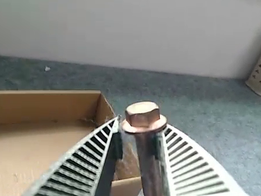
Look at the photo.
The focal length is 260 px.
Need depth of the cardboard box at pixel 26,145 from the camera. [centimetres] 31.6 centimetres
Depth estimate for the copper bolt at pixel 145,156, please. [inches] 4.8 inches
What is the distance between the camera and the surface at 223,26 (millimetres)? 583 millimetres
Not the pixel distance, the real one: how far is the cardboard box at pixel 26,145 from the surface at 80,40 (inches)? 9.5 inches
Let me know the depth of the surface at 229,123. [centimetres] 48.2 centimetres
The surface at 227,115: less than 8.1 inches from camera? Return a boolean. false
